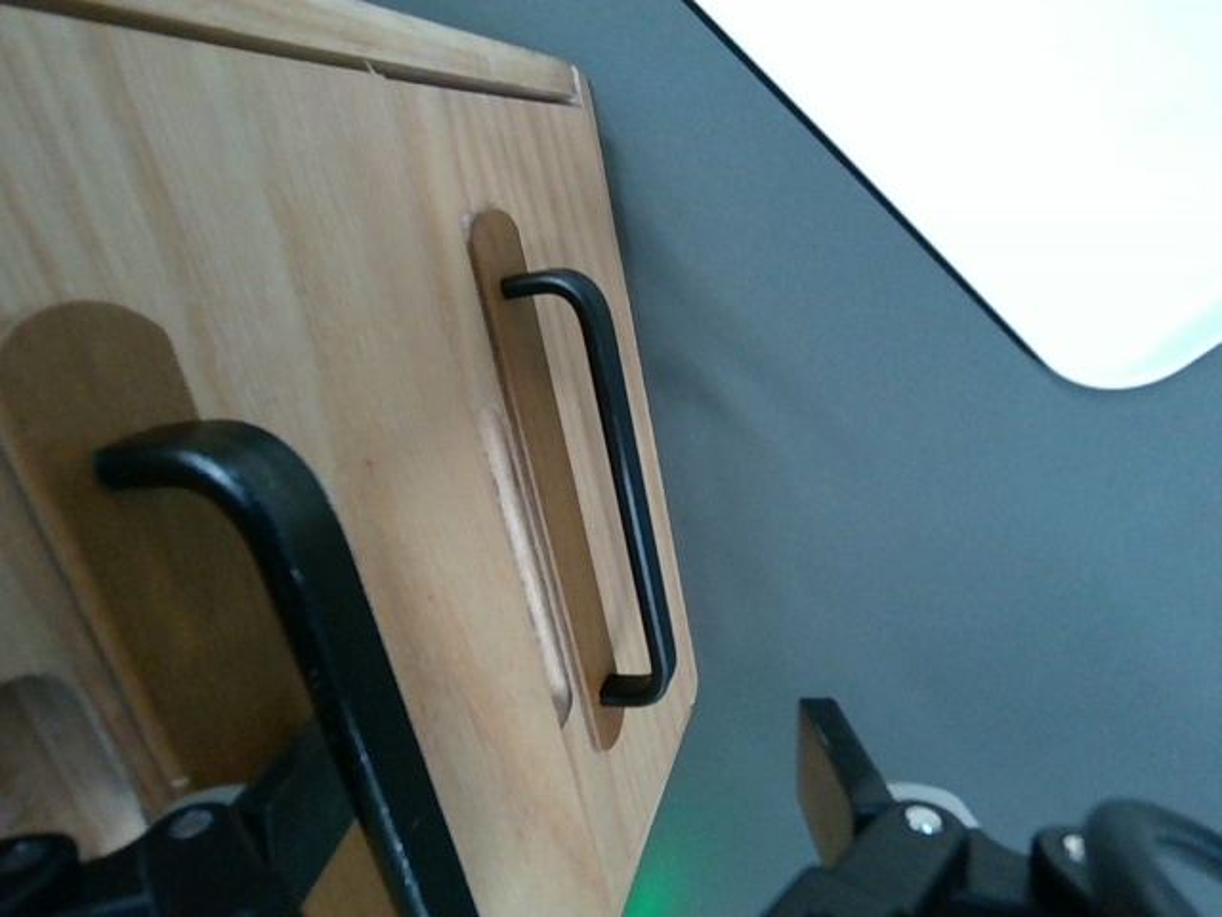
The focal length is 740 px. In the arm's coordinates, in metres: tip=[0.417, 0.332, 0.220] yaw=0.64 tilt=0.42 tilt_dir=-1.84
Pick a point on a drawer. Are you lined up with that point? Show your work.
Drawer: pixel (277, 205)
Going straight down, the gripper lands at: (759, 395)
Offset right in the picture ≈ -0.068 m
Offset up in the picture ≈ 0.101 m
Picture right, in the arm's axes = (cos(yaw), sin(yaw)) = (cos(0.64), sin(0.64)) = (0.802, 0.597)
Picture up, in the arm's axes = (-sin(yaw), cos(yaw)) = (-0.597, 0.802)
Move = offset right * picture right + offset up * picture up = -0.068 * (0.802, 0.597) + 0.101 * (-0.597, 0.802) = (-0.115, 0.040) m
New position = tip + move = (0.417, 0.332) + (-0.115, 0.040) = (0.302, 0.372) m
Distance to move = sqrt((-0.115)^2 + 0.040^2) = 0.122 m
Lined up (within 0.02 m)? 0.122 >= 0.02, so no
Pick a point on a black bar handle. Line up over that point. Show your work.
Black bar handle: pixel (222, 459)
Going straight down, the gripper lands at: (759, 395)
Offset right in the picture ≈ -0.034 m
Offset up in the picture ≈ 0.069 m, after correcting for the viewing angle (in raw pixels, the point is below the landing spot)
Picture right, in the arm's axes = (cos(yaw), sin(yaw)) = (cos(0.64), sin(0.64)) = (0.802, 0.597)
Picture up, in the arm's axes = (-sin(yaw), cos(yaw)) = (-0.597, 0.802)
Move = offset right * picture right + offset up * picture up = -0.034 * (0.802, 0.597) + 0.069 * (-0.597, 0.802) = (-0.068, 0.035) m
New position = tip + move = (0.417, 0.332) + (-0.068, 0.035) = (0.349, 0.367) m
Distance to move = sqrt((-0.068)^2 + 0.035^2) = 0.076 m
Lined up already (within 0.02 m)? 0.076 >= 0.02, so no
